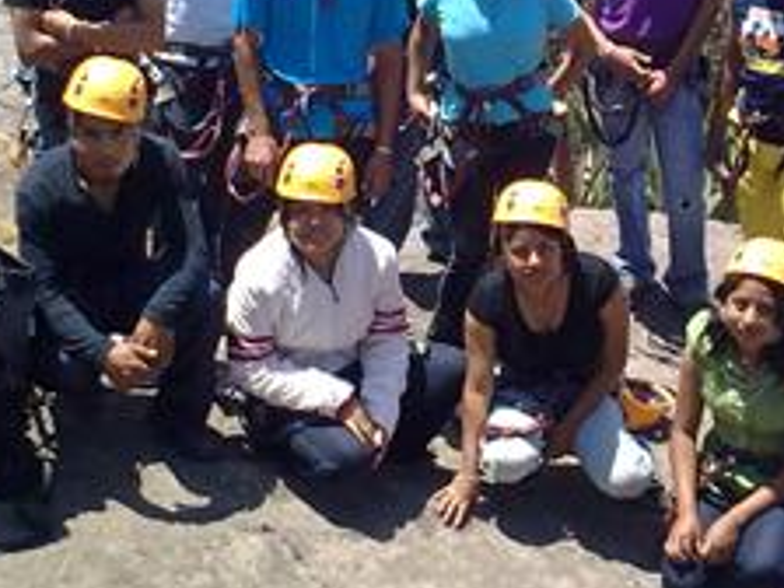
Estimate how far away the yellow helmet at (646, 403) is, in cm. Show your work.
Edges: (646, 379), (646, 436)
Physical size ≈ 21.5 cm
Apparent size = 436 − 379 = 57 px
Focal length ≈ 1520 px
Distance = focal length × physical size / apparent size = 1520 × 21.5 / 57 = 573.3 cm
